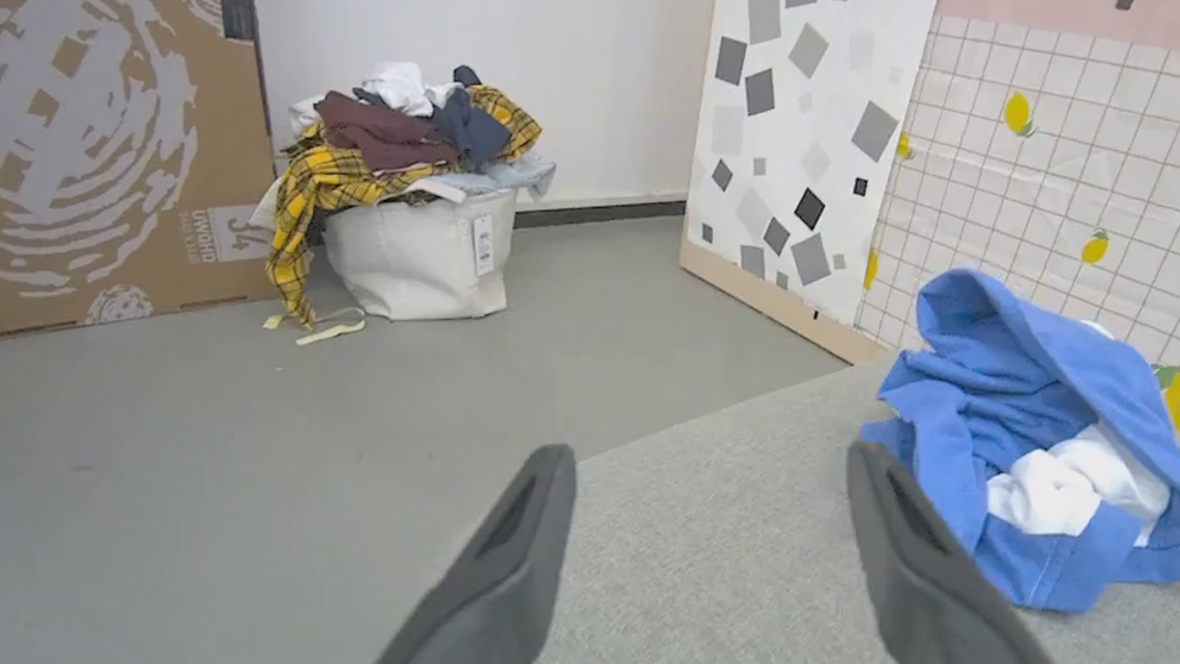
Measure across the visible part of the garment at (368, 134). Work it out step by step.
True size ≈ 22.3 cm
Endpoints: (322, 121), (453, 160)
Size in the image = √((453 − 322)² + (160 − 121)²) = 137 px
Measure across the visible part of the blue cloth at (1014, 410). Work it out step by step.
True size ≈ 19.4 cm
Endpoints: (919, 302), (1165, 582)
Size in the image = √((1165 − 919)² + (582 − 302)²) = 373 px
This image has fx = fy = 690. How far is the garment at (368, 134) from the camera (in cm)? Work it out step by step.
Distance = focal length × true size / size in the image = 690 × 22.3 / 137 = 112.3 cm
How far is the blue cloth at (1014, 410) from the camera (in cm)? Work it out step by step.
Distance = focal length × true size / size in the image = 690 × 19.4 / 373 = 35.9 cm
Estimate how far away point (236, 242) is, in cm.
127.4
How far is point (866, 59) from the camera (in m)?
1.189
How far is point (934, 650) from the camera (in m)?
0.076
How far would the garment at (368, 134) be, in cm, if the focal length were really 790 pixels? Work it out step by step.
Distance = focal length × true size / size in the image = 790 × 22.3 / 137 = 128.6 cm
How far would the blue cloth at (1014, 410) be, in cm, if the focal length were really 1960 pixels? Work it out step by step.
Distance = focal length × true size / size in the image = 1960 × 19.4 / 373 = 101.9 cm
